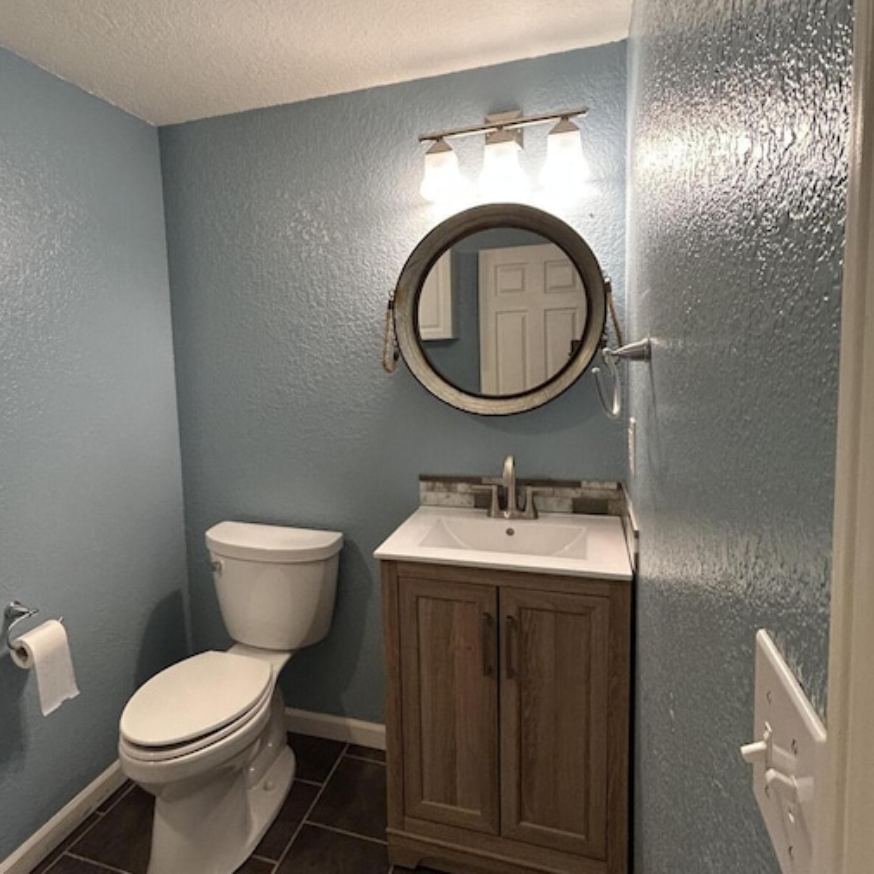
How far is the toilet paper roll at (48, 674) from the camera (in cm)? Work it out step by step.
Opposite edges: (30, 628), (69, 701)
True size ≈ 22.3 cm
Apparent size = √((69 − 30)² + (701 − 628)²) = 83 px
Focal length ≈ 600 px
Distance = focal length × true size / apparent size = 600 × 22.3 / 83 = 161.2 cm
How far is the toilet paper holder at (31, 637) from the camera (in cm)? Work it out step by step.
Opposite edges: (34, 610), (34, 676)
True size ≈ 17.7 cm
Apparent size = 676 − 610 = 66 px
Distance = focal length × true size / apparent size = 600 × 17.7 / 66 = 160.9 cm
